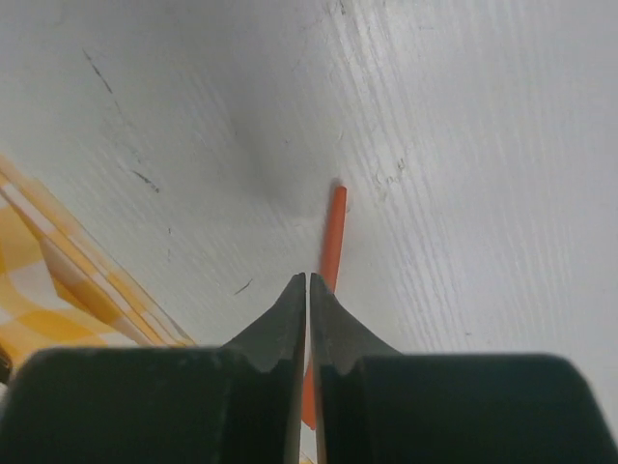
[INFO] closer to camera (the surface at x=3, y=346 vs the surface at x=97, y=134): the surface at x=97, y=134
[INFO] farthest of the surface at x=65, y=228 and the surface at x=291, y=96: the surface at x=65, y=228
[INFO] lens-to-surface at x=454, y=121 distance: 15 centimeters
